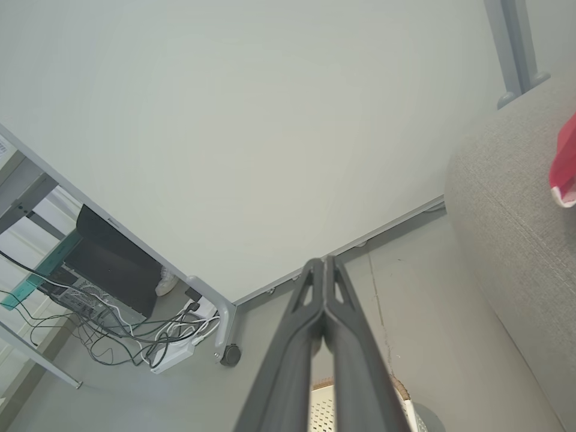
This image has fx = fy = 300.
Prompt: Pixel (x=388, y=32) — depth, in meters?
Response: 0.571 meters

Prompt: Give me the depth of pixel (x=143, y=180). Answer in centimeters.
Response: 76.5 centimeters

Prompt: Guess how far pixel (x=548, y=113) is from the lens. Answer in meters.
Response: 0.302 meters

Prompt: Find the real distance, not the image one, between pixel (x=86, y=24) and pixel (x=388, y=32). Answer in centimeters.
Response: 56.5 centimeters

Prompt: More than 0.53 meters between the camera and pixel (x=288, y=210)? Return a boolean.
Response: True

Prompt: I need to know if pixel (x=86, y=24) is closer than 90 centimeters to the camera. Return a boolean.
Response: True

